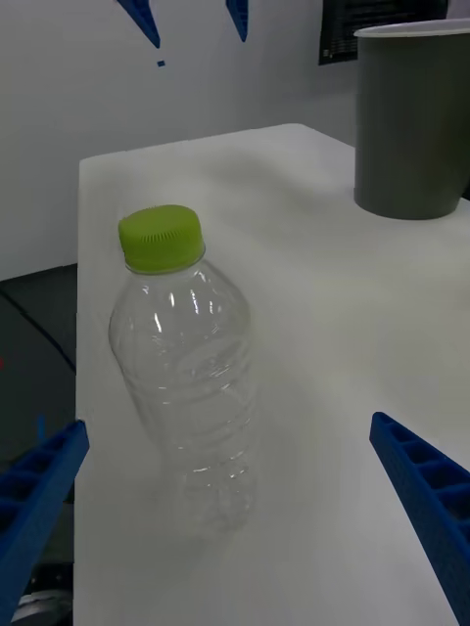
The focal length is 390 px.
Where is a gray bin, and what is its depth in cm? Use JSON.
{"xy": [413, 142], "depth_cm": 49.5}
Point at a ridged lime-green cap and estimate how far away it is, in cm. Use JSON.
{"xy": [168, 238], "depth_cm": 13.5}
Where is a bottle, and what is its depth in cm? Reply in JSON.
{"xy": [181, 342], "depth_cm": 14.9}
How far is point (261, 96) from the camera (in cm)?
182.6
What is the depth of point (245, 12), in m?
0.47
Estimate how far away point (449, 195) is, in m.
0.54
